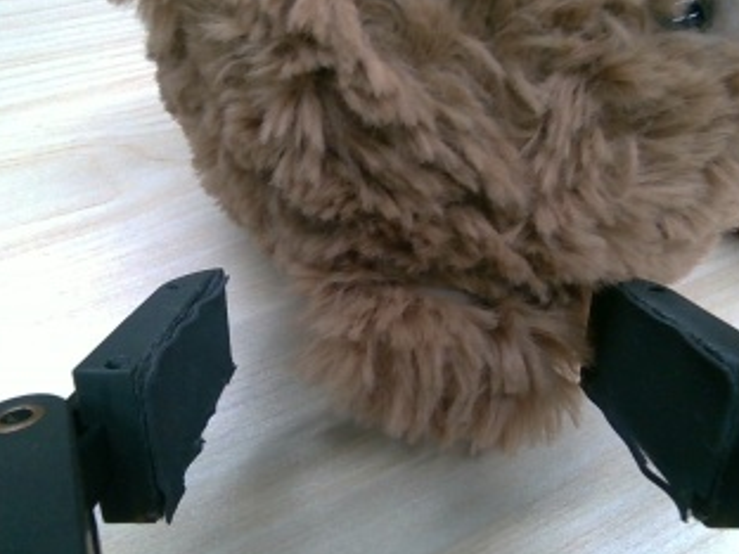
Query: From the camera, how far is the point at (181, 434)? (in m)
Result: approximately 0.076 m
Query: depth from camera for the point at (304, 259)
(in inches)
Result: approximately 3.8 in
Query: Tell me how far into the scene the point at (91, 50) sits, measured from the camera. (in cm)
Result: approximately 20.0 cm
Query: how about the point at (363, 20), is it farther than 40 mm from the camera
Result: yes
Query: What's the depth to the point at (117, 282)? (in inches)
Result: approximately 5.5 in
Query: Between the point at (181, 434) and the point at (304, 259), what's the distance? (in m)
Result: approximately 0.037 m
